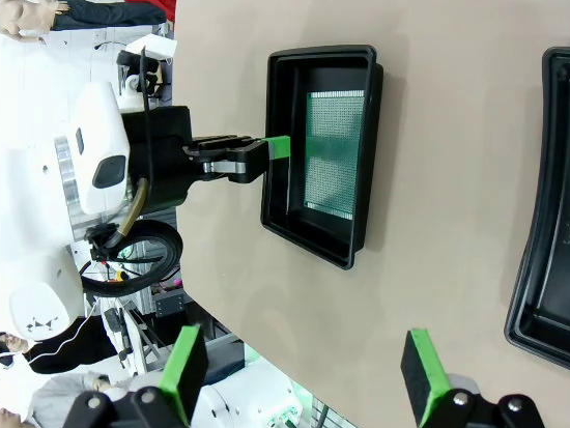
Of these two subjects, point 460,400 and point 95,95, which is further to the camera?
point 95,95

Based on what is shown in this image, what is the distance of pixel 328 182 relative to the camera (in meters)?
0.363

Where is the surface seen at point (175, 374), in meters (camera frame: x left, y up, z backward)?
(0.033, -0.048, -0.101)

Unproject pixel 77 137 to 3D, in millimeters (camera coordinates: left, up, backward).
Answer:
(140, 53, -220)

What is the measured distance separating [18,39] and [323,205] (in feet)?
10.125

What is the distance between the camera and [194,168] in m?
0.299

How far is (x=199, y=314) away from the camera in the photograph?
2.347 metres

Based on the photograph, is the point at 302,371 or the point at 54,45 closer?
the point at 302,371

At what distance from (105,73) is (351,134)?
3153 millimetres

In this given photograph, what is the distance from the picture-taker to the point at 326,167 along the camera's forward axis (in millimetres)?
361

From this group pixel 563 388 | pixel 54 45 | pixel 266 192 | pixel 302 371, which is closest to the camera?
pixel 563 388

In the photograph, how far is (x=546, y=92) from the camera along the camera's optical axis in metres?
0.167

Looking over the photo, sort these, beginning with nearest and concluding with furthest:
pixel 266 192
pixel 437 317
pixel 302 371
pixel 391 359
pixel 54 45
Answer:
pixel 437 317 → pixel 391 359 → pixel 266 192 → pixel 302 371 → pixel 54 45

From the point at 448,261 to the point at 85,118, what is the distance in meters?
0.286

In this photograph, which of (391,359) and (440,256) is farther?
(391,359)

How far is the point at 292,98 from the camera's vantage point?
1.224ft

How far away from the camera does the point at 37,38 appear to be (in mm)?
2238

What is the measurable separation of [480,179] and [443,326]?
12.6 centimetres

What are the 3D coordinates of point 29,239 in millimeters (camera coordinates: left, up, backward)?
(166, -15, -199)

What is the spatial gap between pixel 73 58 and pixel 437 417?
337.1cm

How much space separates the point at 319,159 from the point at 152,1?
278.2 centimetres

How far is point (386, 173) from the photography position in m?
0.309

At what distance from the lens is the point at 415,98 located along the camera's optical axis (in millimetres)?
274
